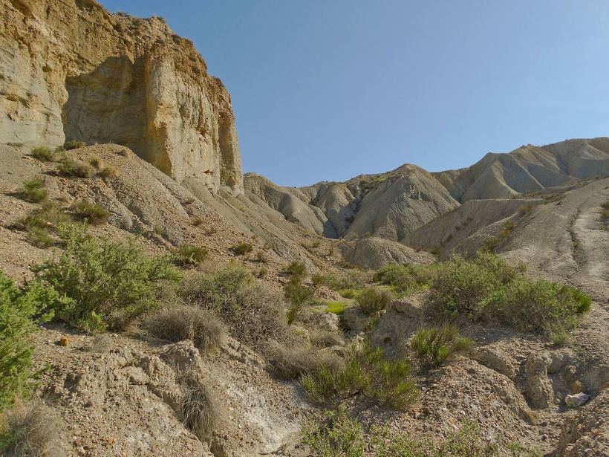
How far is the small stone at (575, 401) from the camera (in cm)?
552.0
